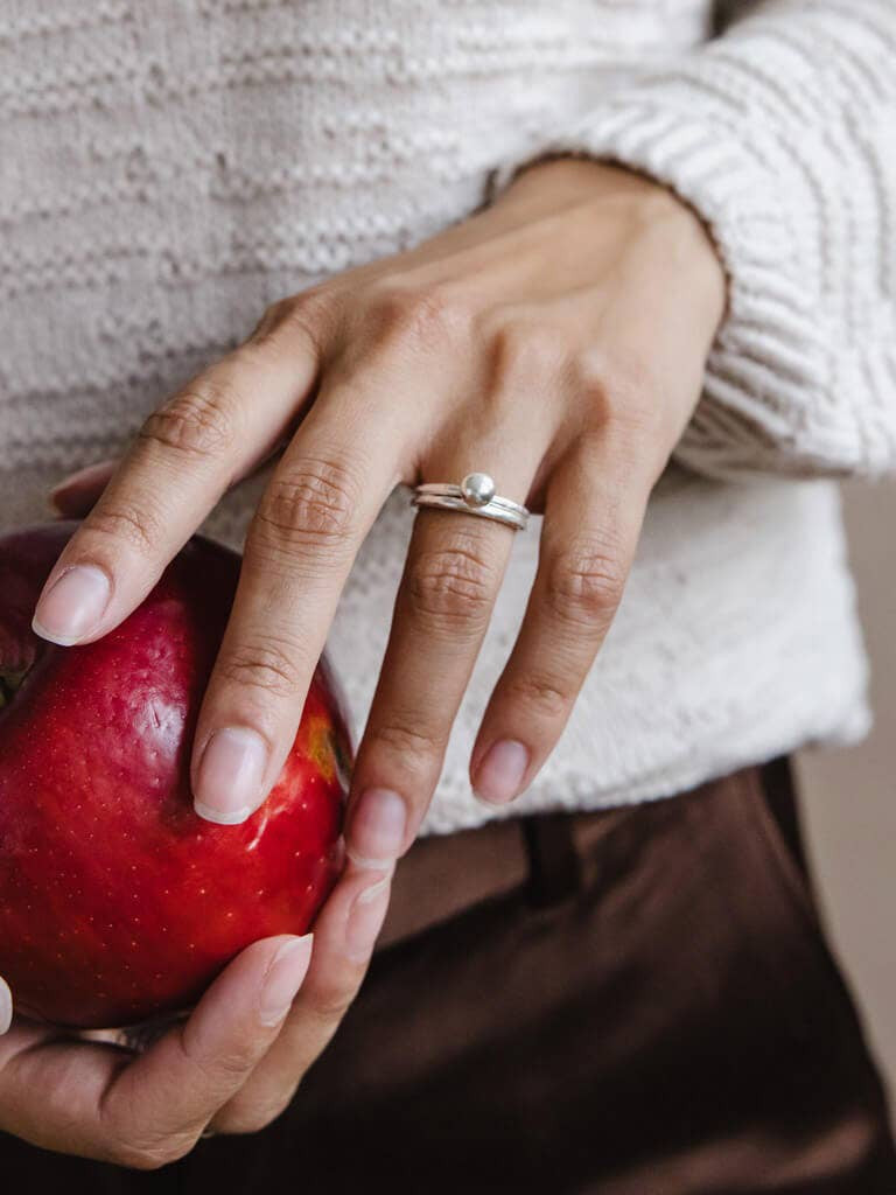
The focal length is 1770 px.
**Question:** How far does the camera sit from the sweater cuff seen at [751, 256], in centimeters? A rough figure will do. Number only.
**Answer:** 35

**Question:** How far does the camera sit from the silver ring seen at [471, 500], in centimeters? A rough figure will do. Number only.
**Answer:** 30

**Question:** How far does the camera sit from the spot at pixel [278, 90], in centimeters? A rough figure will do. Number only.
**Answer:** 35

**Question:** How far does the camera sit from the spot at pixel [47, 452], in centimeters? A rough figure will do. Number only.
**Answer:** 37

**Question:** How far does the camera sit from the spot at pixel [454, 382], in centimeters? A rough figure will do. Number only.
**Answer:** 31

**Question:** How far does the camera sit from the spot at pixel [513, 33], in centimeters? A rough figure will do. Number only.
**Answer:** 37

